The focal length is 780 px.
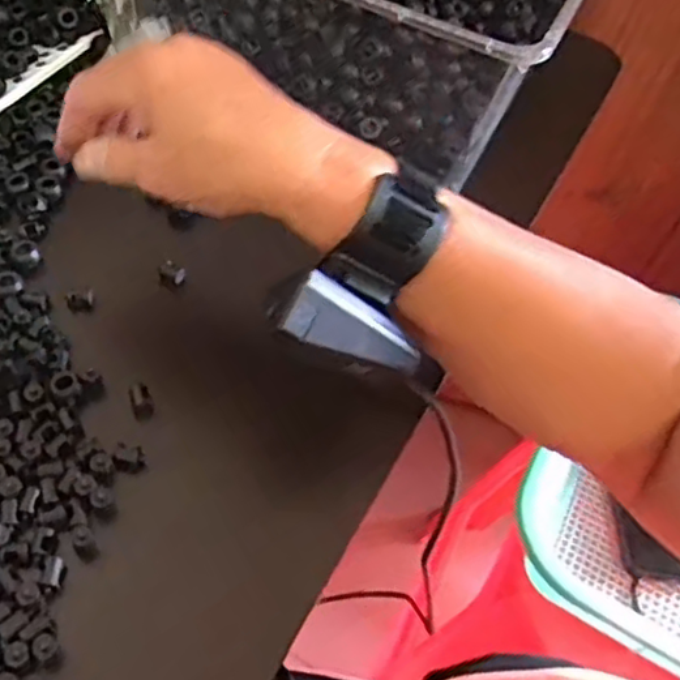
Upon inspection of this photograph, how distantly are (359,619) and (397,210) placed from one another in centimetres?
81.2

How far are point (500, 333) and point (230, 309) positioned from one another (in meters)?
0.194

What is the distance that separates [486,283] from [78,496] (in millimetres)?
206

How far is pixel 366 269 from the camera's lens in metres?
0.344

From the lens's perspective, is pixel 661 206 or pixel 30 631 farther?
pixel 661 206

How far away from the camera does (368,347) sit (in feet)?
1.128

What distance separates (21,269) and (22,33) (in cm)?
20.7

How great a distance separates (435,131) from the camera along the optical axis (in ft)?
1.657

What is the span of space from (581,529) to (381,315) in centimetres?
29.4

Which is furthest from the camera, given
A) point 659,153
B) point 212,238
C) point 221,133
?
point 659,153

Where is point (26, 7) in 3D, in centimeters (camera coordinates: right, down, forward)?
(-22.8, -24.3, 52.3)

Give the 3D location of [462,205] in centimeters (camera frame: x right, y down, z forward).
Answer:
(5.5, -6.2, 35.8)

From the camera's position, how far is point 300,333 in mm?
327

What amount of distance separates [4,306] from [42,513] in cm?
12.5

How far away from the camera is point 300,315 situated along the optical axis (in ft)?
1.077

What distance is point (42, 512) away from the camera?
0.350 m

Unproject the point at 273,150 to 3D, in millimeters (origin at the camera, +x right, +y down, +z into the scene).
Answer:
(-28, -81, 323)

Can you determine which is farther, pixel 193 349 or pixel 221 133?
pixel 193 349

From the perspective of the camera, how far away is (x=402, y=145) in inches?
20.03

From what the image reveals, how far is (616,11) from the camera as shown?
71.8 centimetres

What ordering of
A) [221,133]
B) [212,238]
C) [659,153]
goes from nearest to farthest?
[221,133]
[212,238]
[659,153]

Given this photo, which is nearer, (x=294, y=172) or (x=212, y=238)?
(x=294, y=172)

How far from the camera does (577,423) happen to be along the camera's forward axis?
35.6 centimetres
